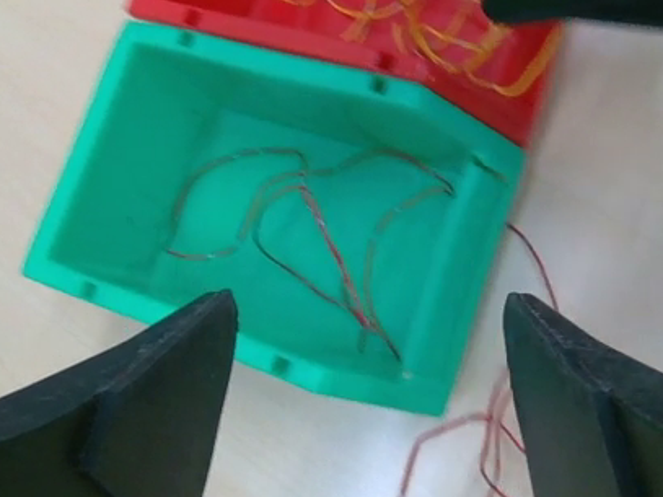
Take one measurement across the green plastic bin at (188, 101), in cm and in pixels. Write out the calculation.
Actual size ~ 18.3 cm
Edge pixels: (83, 125), (482, 285)
Size in pixels = sqrt((482 - 83)**2 + (285 - 125)**2) = 430 px
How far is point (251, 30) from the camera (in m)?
0.26
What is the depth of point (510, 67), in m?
0.27
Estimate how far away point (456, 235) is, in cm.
26.2
